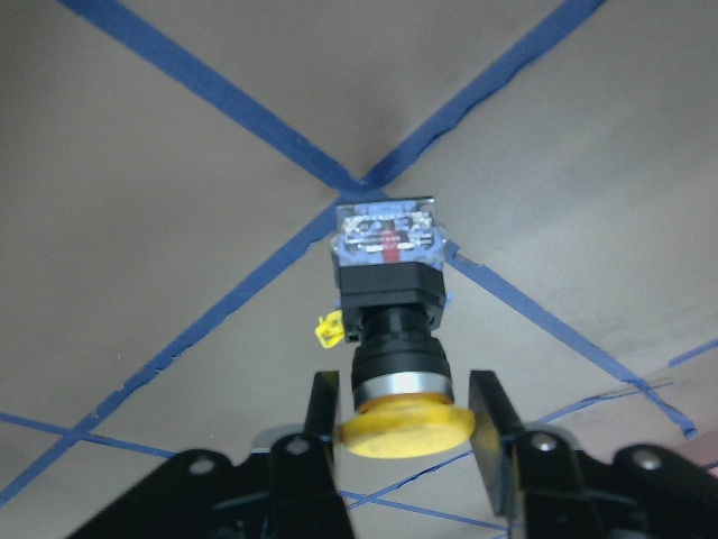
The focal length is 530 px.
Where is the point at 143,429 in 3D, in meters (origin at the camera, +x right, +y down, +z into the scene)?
(-0.134, 0.097, 0.313)

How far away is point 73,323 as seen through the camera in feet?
0.773

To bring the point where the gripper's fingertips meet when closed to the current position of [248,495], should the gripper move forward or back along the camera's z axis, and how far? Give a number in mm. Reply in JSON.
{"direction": "back", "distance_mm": 57}

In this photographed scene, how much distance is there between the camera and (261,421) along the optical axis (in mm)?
321

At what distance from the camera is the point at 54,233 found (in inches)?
7.73

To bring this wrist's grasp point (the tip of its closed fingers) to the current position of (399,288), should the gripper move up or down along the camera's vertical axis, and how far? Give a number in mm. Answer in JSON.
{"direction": "up", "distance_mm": 33}

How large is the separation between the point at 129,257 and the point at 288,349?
0.092 metres

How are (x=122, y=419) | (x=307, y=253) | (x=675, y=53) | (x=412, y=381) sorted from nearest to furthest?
1. (x=412, y=381)
2. (x=675, y=53)
3. (x=307, y=253)
4. (x=122, y=419)

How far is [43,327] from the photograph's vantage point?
0.236 metres

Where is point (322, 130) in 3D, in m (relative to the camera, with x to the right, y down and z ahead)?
(-0.015, -0.046, 0.176)

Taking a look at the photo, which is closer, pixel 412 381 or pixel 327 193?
pixel 412 381

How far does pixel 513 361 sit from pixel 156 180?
0.212 m

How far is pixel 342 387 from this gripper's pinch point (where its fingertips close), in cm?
14.2

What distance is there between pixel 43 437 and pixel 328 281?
0.696 ft

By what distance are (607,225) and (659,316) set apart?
0.293ft

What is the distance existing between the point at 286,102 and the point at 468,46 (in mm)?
59

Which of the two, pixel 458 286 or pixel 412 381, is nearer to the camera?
pixel 412 381

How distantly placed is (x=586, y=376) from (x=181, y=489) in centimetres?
28.2

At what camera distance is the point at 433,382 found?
0.142 m

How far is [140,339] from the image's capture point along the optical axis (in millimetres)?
249

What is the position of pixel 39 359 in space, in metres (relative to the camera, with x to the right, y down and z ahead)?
(-0.159, 0.045, 0.253)

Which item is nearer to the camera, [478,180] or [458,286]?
[478,180]

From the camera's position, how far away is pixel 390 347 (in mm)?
145

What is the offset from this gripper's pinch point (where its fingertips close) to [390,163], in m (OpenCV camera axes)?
(-0.003, -0.076, 0.029)

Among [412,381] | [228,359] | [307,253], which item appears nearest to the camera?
[412,381]

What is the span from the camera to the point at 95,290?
222mm

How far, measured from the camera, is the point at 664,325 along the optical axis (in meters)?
0.287
